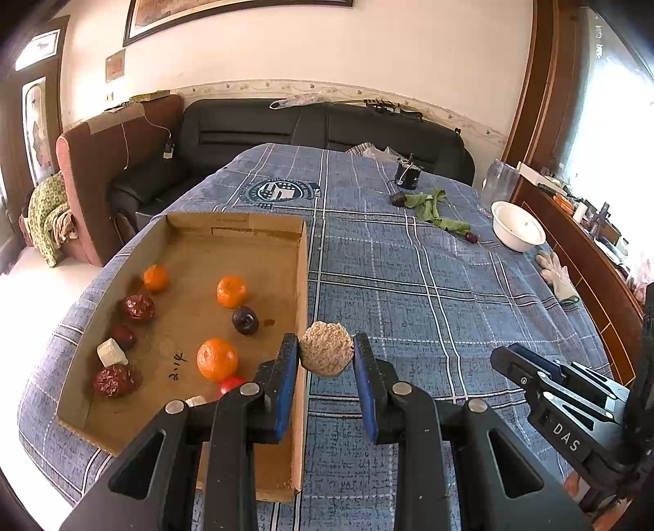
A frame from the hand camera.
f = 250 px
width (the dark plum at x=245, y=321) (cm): 2.4
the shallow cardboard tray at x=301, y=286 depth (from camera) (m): 0.251
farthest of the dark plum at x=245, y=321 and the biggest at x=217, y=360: dark plum
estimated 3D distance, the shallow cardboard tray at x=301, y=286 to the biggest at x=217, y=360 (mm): 112
